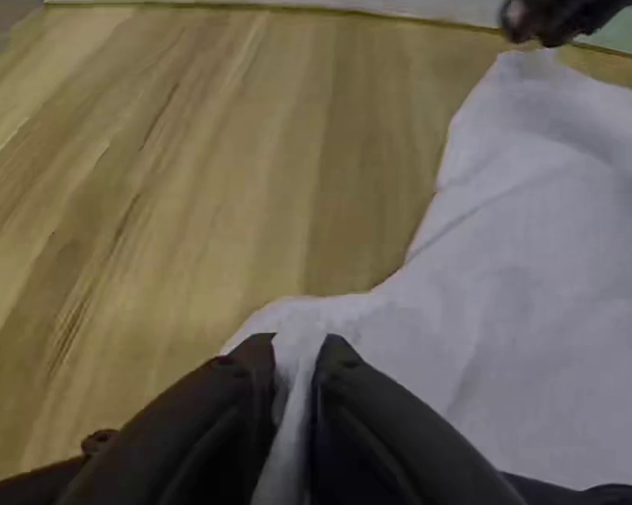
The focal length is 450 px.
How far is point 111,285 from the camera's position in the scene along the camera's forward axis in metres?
0.21

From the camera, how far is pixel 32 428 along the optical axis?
0.532ft

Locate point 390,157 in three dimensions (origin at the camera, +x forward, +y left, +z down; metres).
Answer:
(0.282, -0.048, -0.060)

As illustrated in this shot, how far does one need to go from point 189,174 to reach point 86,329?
0.11 m

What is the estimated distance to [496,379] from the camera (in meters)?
0.19

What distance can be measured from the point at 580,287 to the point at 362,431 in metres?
0.19

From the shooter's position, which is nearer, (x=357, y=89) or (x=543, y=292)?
(x=543, y=292)

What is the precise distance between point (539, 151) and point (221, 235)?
21.1 cm

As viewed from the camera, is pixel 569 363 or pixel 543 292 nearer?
pixel 569 363

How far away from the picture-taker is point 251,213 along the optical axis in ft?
0.81

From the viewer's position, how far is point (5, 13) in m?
0.42

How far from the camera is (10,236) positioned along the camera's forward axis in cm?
21.7

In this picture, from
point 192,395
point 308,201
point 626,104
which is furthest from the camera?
point 626,104

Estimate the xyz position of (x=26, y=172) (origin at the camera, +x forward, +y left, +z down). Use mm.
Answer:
(247, 186, -43)

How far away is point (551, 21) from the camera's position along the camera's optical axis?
0.25 meters

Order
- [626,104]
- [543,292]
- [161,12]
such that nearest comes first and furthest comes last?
1. [543,292]
2. [626,104]
3. [161,12]

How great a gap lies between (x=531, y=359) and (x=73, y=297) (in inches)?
8.60

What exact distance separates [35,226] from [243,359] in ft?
0.62

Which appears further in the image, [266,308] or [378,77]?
[378,77]

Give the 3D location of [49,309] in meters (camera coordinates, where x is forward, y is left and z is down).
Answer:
(0.197, 0.129, 0.034)

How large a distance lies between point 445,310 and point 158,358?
131mm

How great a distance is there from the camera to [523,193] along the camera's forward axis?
0.25 metres

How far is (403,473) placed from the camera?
6.9 cm
